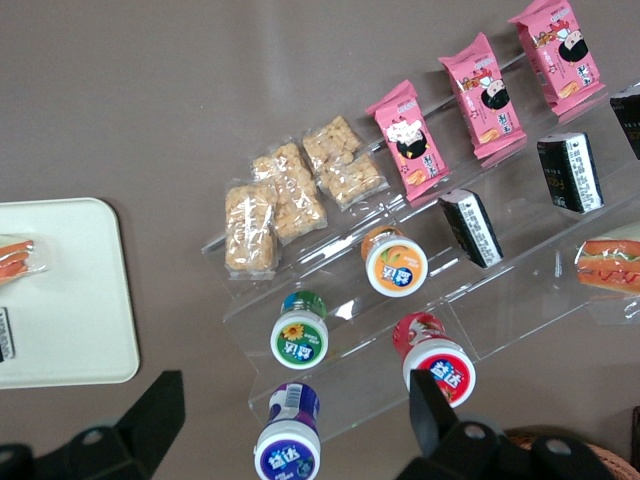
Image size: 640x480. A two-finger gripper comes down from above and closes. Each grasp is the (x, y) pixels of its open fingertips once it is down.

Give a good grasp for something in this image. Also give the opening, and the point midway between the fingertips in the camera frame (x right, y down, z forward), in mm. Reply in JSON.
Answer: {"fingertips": [[359, 282], [425, 238]], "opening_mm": 76, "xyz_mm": [66, 19, 376]}

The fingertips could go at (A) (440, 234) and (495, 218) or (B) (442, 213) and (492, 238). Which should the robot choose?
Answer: A

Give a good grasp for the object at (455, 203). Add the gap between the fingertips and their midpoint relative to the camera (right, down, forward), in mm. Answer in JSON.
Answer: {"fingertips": [[445, 238], [490, 216]], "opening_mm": 51, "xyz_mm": [148, -14, 397]}

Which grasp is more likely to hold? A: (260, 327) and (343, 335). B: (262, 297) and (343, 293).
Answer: A

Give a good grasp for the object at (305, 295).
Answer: [[265, 323], [338, 336]]

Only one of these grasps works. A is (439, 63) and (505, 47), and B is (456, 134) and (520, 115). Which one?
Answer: B

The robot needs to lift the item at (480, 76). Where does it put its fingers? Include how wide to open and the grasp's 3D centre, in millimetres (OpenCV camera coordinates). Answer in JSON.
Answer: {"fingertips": [[445, 129], [507, 79]], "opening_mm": 89, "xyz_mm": [177, -159, 447]}

